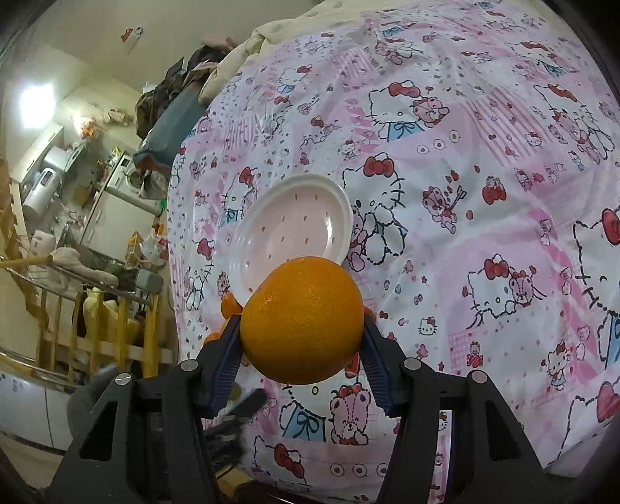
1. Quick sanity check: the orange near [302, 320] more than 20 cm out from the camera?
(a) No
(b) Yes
(a)
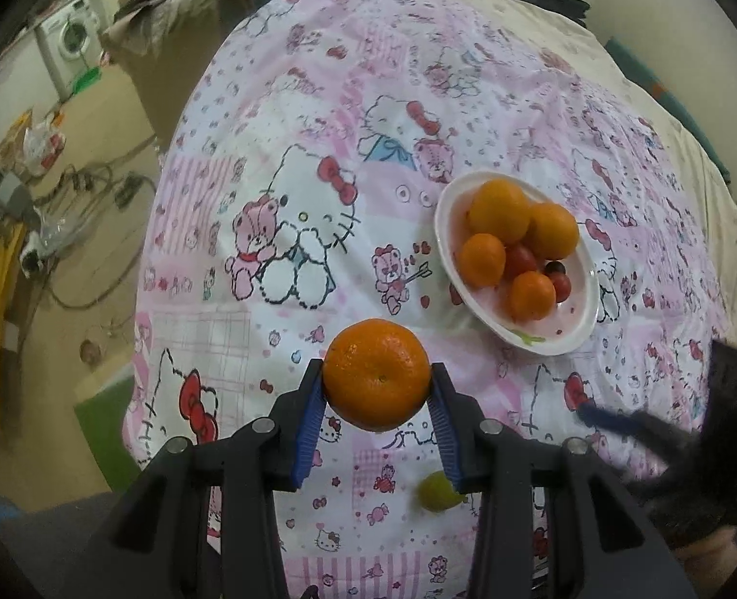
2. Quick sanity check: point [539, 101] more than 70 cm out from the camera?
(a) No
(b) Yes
(a)
